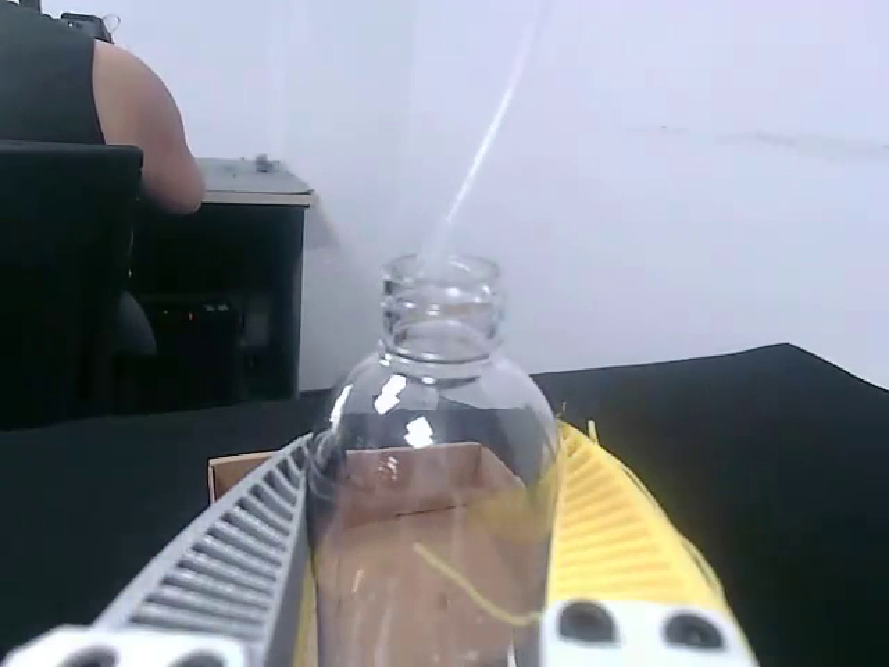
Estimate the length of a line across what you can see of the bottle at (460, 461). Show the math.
True size ~ 4.3 cm
Edge pixels: (309, 461), (559, 461)
Apparent size = 559 - 309 = 250 px
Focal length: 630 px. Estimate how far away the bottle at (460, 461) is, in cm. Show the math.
Depth = focal length * true size / apparent size = 630 * 4.3 / 250 = 10.8 cm
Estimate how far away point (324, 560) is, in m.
0.105
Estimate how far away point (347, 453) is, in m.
0.104
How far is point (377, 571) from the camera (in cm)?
10.2
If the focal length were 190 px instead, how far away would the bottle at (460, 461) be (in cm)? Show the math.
Depth = focal length * true size / apparent size = 190 * 4.3 / 250 = 3.3 cm
